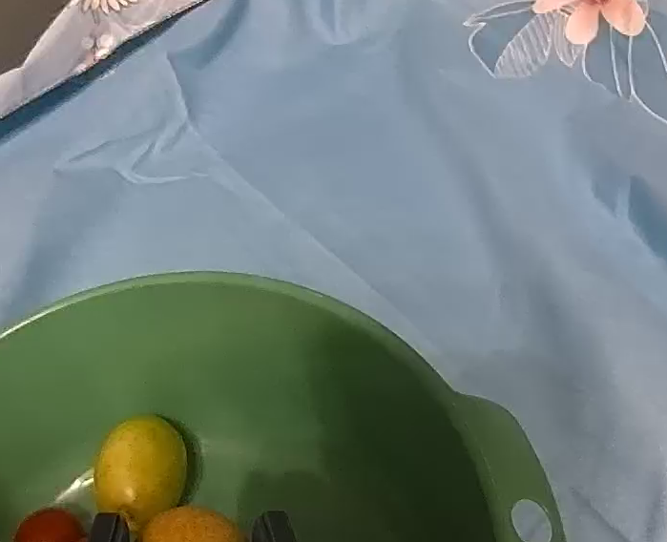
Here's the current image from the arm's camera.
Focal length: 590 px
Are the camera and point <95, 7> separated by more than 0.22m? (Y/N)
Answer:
Y
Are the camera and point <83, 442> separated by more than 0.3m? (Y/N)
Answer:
N
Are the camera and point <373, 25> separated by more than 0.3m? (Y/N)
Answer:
Y
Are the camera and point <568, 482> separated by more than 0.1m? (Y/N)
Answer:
Y
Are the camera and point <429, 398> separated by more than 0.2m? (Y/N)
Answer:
N
